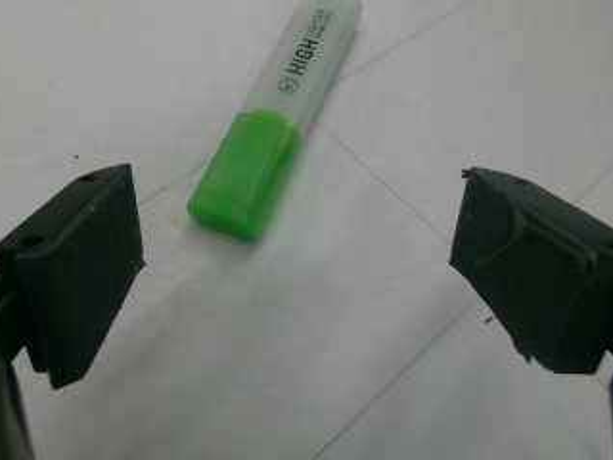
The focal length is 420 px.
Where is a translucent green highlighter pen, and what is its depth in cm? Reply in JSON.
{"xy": [234, 196], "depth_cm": 12.7}
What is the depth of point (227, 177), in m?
0.13
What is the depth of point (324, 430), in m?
0.11
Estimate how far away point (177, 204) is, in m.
0.14
